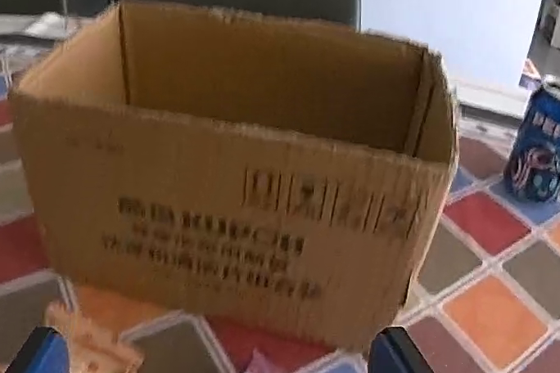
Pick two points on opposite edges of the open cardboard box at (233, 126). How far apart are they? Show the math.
Actual size ≈ 20.5 cm
Opposite edges: (189, 312), (260, 14)
Size in the image = √((260 - 189)² + (312 - 14)²) = 306 px
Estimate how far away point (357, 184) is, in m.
0.22
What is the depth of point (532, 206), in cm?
41.0
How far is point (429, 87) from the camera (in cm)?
29.0
